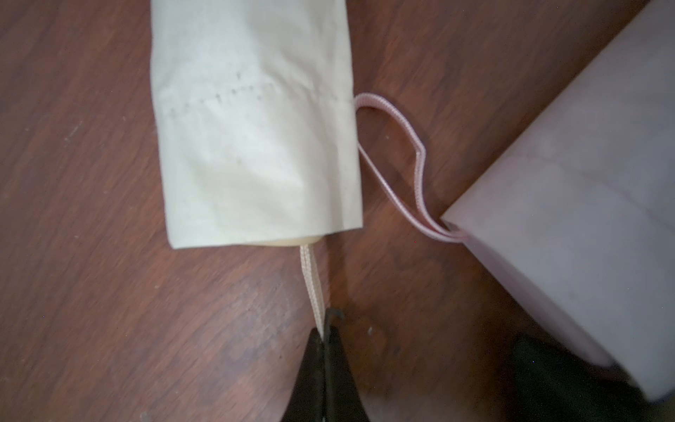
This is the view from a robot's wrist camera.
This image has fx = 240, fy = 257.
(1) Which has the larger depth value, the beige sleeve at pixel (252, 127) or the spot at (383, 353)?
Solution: The spot at (383, 353).
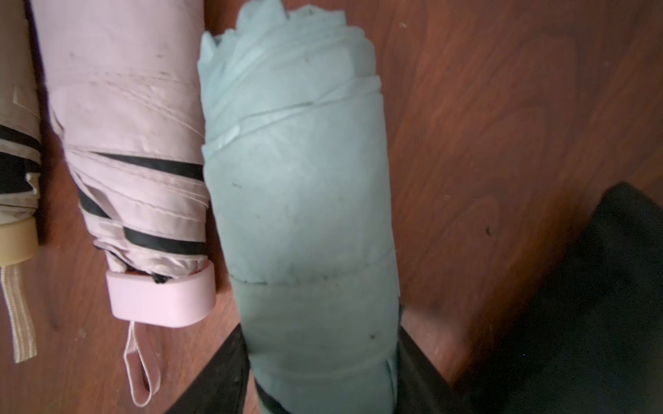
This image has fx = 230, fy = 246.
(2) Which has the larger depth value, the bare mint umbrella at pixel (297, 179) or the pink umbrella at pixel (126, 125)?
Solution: The pink umbrella.
